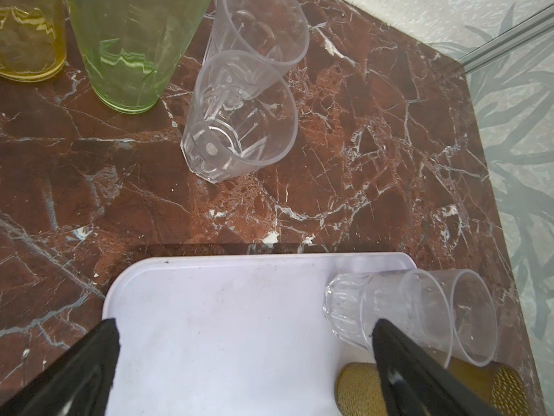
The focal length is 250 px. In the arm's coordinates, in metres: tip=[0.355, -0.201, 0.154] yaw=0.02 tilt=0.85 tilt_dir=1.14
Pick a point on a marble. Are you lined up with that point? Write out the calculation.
Marble: pixel (43, 189)
Spot straight below the gripper: (171, 299)
Error right in the picture ≈ -0.101 m
Error up in the picture ≈ 0.078 m
Picture right, in the arm's axes = (cos(yaw), sin(yaw)) = (cos(0.02), sin(0.02)) = (1.000, 0.020)
Picture up, in the arm's axes = (-sin(yaw), cos(yaw)) = (-0.020, 1.000)
Move = error right × picture right + error up × picture up = -0.101 × (1.000, 0.020) + 0.078 × (-0.020, 1.000) = (-0.103, 0.076) m
Goal = tip + move = (0.355, -0.201) + (-0.103, 0.076) = (0.252, -0.125) m
Length of the move = √((-0.103)² + 0.076²) = 0.128 m
Lined up (within 0.02 m)? 0.128 ≥ 0.02, so no
